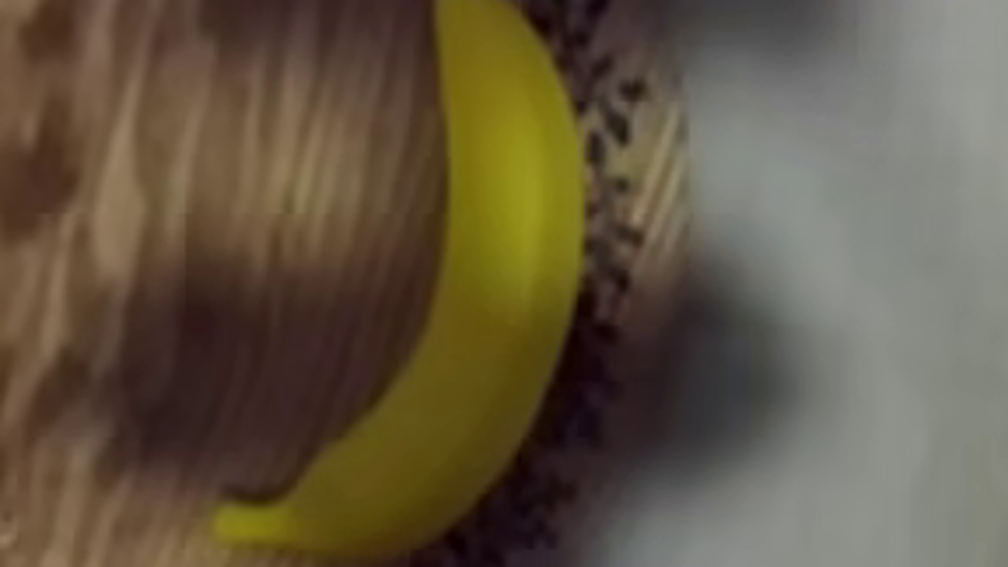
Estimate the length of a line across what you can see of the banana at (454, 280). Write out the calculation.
Real span ≈ 12.4 cm
Endpoints: (337, 554), (549, 59)
Apparent span = √((549 - 337)² + (554 - 59)²) = 538 px
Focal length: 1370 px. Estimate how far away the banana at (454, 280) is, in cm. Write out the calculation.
Depth = focal length · real span / apparent span = 1370 · 12.4 / 538 = 31.6 cm
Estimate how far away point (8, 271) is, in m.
0.339
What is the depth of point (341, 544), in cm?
31.9
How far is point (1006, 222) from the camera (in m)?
0.331
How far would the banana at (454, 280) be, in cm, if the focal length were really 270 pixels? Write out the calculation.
Depth = focal length · real span / apparent span = 270 · 12.4 / 538 = 6.2 cm
